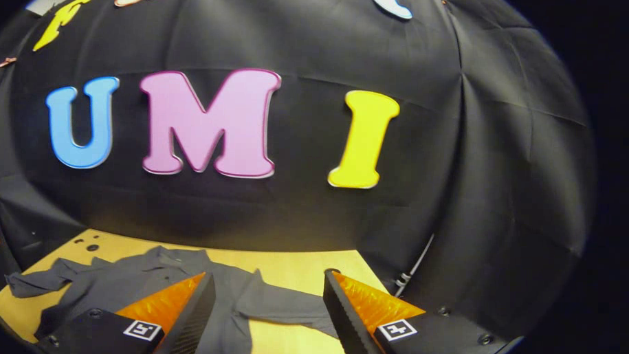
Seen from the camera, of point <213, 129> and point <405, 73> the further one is point <405, 73>.
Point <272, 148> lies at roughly 55.4 cm from the camera.
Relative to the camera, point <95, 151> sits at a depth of 39.3 cm.
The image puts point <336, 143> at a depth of 59.4 cm.
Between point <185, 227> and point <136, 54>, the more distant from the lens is point <185, 227>.
